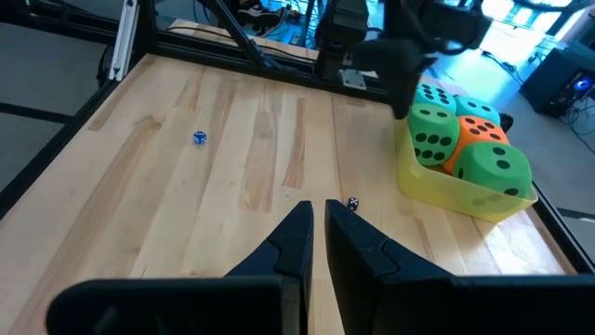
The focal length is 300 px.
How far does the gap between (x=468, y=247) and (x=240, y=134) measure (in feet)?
1.219

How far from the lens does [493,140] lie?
0.462 metres

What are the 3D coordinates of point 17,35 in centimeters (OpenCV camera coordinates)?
(-181.2, -84.8, 196.3)

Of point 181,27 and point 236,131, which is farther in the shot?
point 181,27

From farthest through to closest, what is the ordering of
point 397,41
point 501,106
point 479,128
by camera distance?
point 501,106 → point 479,128 → point 397,41

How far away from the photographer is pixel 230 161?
435 mm

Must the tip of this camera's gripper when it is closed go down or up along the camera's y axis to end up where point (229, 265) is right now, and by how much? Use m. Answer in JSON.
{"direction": "down", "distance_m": 0.089}

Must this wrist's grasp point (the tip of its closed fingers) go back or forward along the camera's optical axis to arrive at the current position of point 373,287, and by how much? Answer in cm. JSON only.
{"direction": "back", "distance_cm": 4.5}

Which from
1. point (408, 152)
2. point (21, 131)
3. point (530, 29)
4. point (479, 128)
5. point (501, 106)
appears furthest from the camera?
point (530, 29)

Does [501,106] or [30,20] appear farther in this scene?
[501,106]

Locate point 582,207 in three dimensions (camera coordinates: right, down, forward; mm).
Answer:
(1999, 291, 2092)

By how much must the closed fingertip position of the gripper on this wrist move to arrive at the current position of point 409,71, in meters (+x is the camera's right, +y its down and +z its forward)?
(0.101, -0.111, 0.186)

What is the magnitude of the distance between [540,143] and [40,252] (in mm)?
3358

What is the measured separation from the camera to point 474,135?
46.8cm

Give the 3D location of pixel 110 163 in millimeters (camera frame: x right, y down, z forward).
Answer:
(-236, -4, 385)

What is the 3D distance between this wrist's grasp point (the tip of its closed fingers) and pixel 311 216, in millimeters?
18

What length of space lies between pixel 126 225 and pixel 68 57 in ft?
7.110

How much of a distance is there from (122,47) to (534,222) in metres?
0.738

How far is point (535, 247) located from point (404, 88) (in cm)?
32.6

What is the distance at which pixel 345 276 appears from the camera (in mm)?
83

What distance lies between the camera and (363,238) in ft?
0.253

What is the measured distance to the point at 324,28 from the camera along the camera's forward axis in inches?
21.90

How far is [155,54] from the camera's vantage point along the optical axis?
588 millimetres

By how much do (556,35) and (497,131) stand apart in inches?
184.89

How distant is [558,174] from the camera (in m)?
2.345

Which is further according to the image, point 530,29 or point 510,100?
point 530,29

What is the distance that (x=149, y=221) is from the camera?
34.3 centimetres
